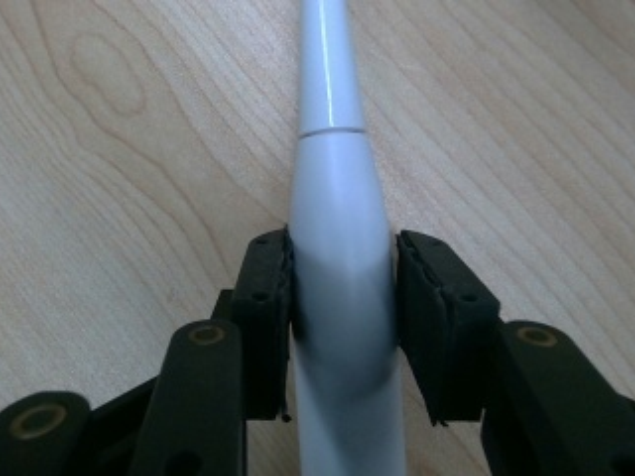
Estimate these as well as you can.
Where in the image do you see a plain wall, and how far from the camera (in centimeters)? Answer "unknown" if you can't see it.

unknown

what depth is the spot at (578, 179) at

11.5 centimeters

